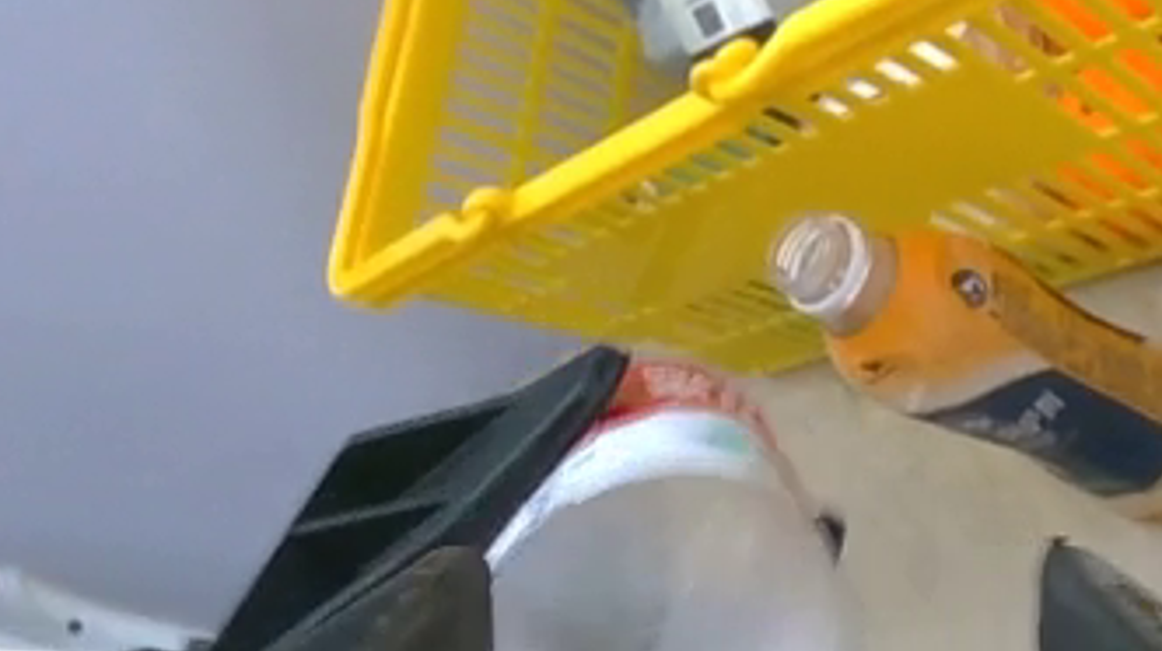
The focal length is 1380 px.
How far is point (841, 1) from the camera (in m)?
0.391
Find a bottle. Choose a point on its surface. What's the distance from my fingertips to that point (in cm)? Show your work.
Where the fingertips would meet: pixel (763, 564), depth: about 14.9 cm
Bottle: pixel (939, 323), depth: about 42.0 cm
Ahead = object depth - fingertip depth = 42.0 - 14.9 = 27.1 cm
Right of the fingertips: about 5.1 cm
Down from the fingertips: about -4.1 cm
Total distance = sqrt(ahead^2 + right^2 + down^2) = sqrt(27.1^2 + 5.1^2 + (-4.1)^2) = 27.9 cm
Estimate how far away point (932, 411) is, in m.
0.441
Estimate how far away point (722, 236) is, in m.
0.569
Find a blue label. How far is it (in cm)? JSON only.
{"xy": [1104, 446], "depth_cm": 47.5}
